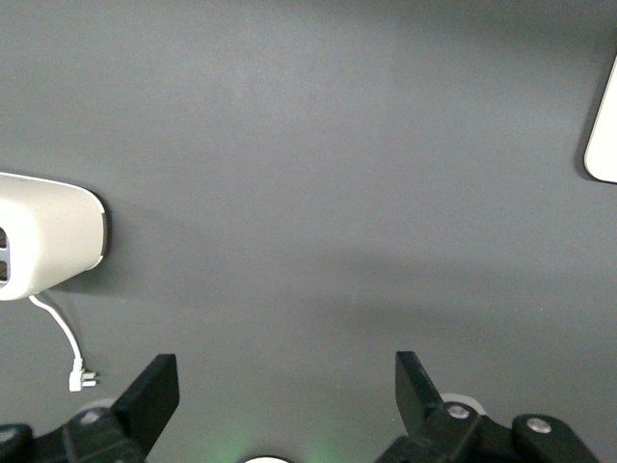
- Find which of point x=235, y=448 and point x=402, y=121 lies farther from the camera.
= point x=235, y=448
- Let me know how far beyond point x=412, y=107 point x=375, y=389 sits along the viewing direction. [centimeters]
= 10.2
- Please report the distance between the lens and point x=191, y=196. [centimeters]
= 57.8
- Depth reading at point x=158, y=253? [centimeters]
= 60.1
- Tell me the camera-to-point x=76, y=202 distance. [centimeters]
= 53.1
